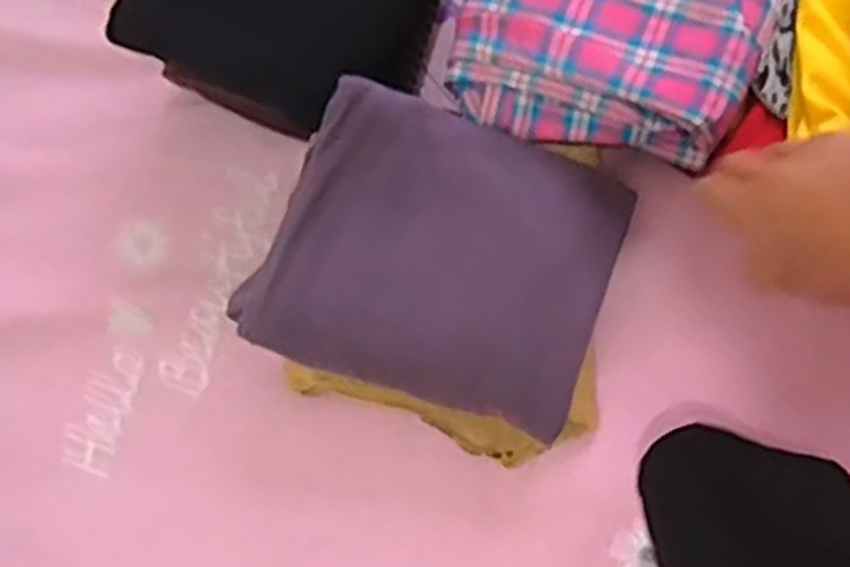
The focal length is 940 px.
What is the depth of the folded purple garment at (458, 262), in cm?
60.1
